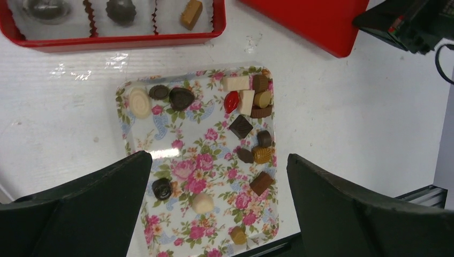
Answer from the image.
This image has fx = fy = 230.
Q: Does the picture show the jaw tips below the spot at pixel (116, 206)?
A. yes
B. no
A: B.
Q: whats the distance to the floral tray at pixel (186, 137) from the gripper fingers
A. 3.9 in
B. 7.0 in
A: B.
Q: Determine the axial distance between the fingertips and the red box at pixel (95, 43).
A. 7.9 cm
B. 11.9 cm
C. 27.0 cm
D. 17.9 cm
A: B.
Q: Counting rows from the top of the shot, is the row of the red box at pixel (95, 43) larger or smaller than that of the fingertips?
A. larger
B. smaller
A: B.
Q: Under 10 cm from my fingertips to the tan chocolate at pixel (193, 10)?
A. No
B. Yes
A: A.
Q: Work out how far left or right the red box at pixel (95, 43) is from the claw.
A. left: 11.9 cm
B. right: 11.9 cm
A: A.
